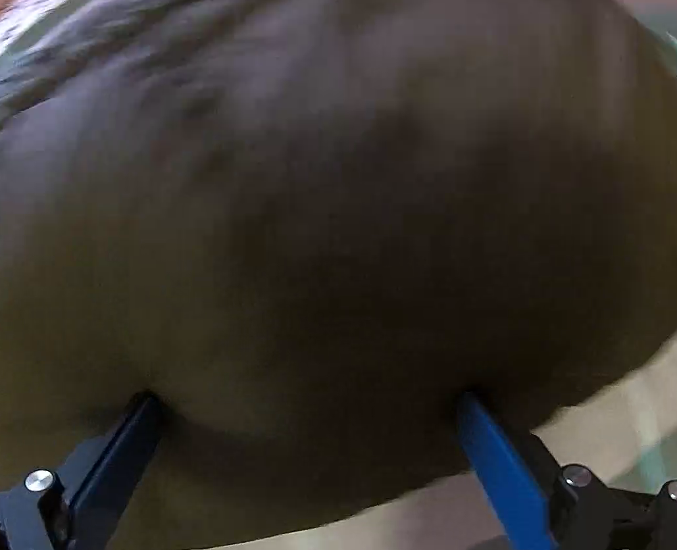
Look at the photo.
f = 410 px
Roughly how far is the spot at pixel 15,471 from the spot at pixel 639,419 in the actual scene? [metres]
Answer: 0.286 m.
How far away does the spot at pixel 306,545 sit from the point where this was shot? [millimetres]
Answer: 166 mm.
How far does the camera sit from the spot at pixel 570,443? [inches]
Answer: 6.3 in.
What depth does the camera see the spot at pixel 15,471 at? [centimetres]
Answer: 10.9 cm.
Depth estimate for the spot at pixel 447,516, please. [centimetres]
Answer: 16.0 cm.
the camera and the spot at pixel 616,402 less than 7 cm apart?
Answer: No.
